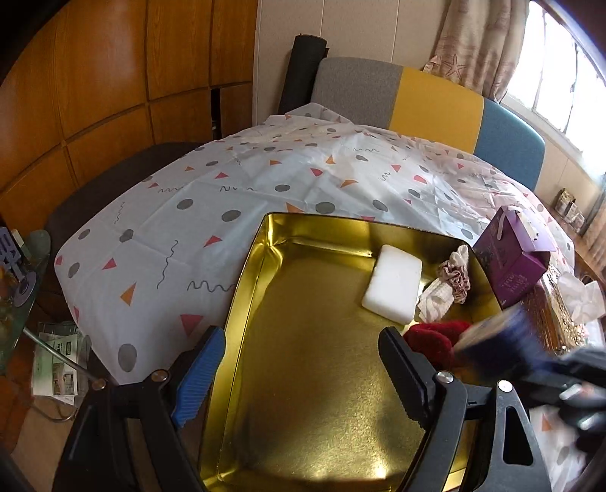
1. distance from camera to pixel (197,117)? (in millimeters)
895 millimeters
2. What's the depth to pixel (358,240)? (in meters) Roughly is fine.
0.29 meters
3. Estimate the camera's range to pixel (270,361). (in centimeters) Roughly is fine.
20 centimeters
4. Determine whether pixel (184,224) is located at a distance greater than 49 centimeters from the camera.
no
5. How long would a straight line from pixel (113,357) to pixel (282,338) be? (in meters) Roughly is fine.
0.19 meters
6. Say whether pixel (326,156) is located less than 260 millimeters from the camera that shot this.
no
